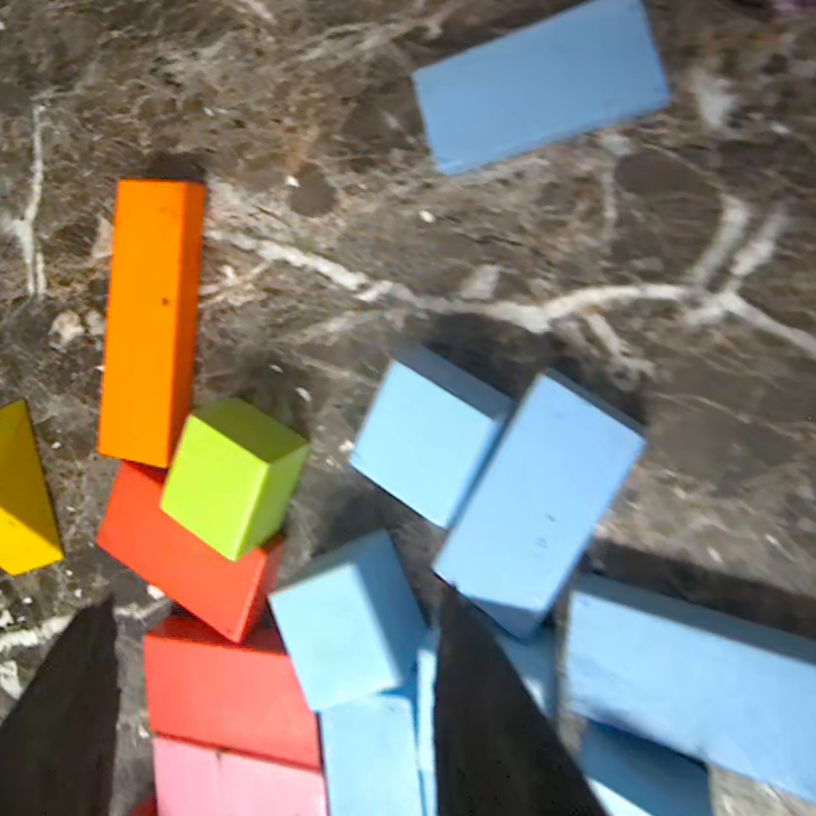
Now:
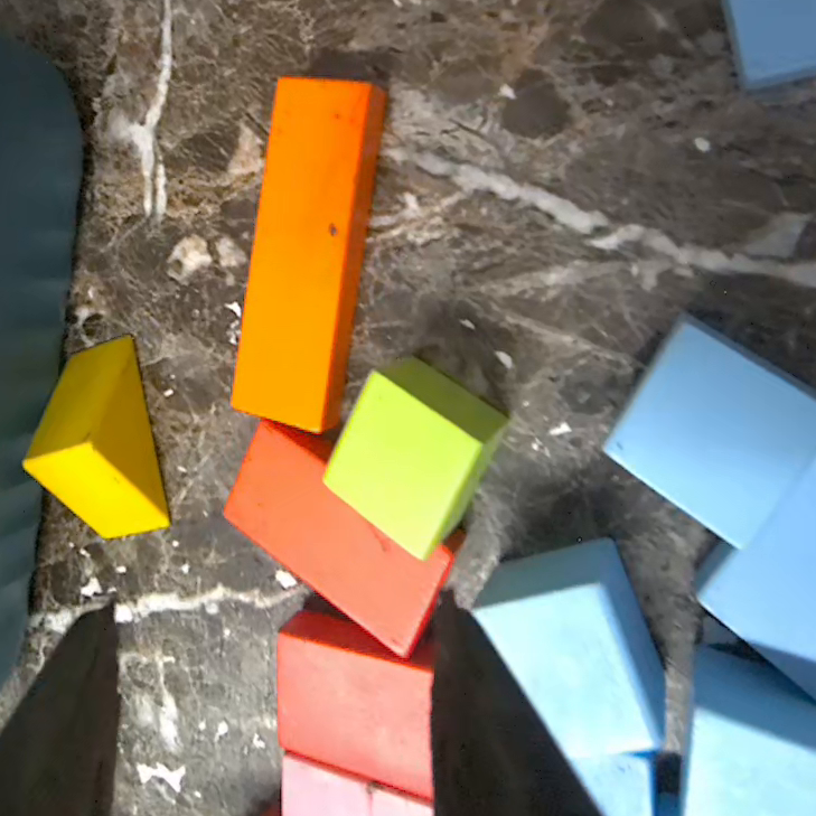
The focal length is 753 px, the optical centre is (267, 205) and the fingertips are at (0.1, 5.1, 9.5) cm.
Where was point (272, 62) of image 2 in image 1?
[120, 163]
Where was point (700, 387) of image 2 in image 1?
[411, 406]
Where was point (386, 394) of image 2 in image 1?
[198, 431]
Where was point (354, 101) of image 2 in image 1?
[175, 197]
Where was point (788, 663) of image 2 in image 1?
[495, 609]
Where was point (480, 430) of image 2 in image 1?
[270, 453]
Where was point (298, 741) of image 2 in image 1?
[165, 724]
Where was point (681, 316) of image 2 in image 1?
[403, 353]
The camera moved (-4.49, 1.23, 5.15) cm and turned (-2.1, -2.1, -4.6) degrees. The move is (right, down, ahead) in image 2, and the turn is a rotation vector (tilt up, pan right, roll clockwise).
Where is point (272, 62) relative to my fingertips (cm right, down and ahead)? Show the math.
In image 1: (120, 163)
Lens distortion: small
Without the rotation = (120, 163) rotated by (2.1, 2.1, 4.6) degrees = (153, 125)
Shift in x = 153 − 272 = -119 px
Pixels from centre = 153 − 267 = -114 px
Depth = (focal length × move right − pixels from centre × move ahead) ÷ shift = (753 × (-4.49) − (-114) × 5.15) ÷ (-119) = (-3380.97 − (-587.1)) ÷ (-119) = -2793.87 ÷ (-119) = 23.5 cm
Right of the camera ≈ 0.2 cm
Down from the camera ≈ -4.1 cm
Offset = (right, down, depth) − fingertips = (0.2, -4.1, 23.5) − (0.1, 5.1, 9.5) = (0.1, -9.2, 14.0) cm
Between the fingers? no
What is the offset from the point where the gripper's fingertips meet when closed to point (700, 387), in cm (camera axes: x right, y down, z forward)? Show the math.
In image 1: (411, 406)
Lens distortion: small
Without the rotation = (411, 406) rotated by (2.1, 2.1, 4.6) degrees = (423, 390)
Shift in x = 423 − 700 = -277 px
Pixels from centre = 423 − 267 = 156 px
Depth = (focal length × move right − pixels from centre × move ahead) ÷ shift = (753 × (-4.49) − 156 × 5.15) ÷ (-277) = (-3380.97 − 803.4) ÷ (-277) = -4184.37 ÷ (-277) = 15.1 cm
Right of the camera ≈ 8.7 cm
Down from the camera ≈ 3.4 cm
Offset = (right, down, depth) − fingertips = (8.7, 3.4, 15.1) − (0.1, 5.1, 9.5) = (8.6, -1.7, 5.6) cm
Between the fingers? no
